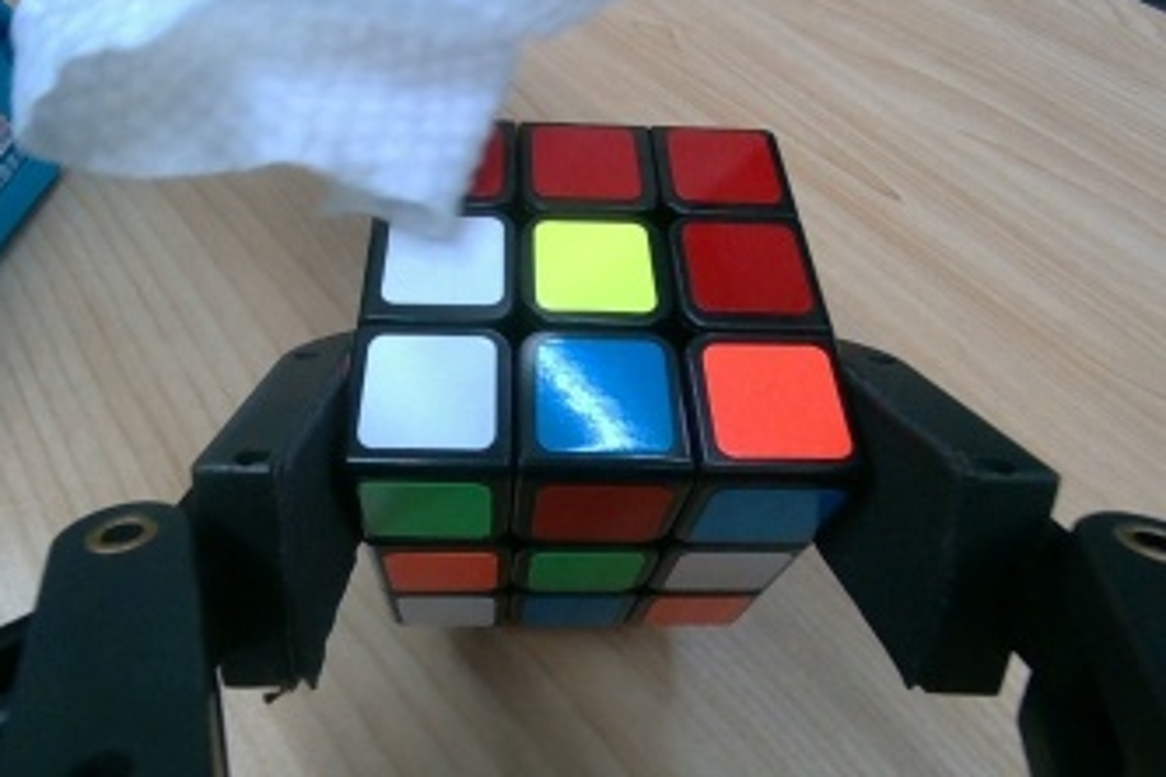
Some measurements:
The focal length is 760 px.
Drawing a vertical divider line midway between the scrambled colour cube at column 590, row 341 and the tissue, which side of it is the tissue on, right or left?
left
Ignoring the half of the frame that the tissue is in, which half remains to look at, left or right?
right
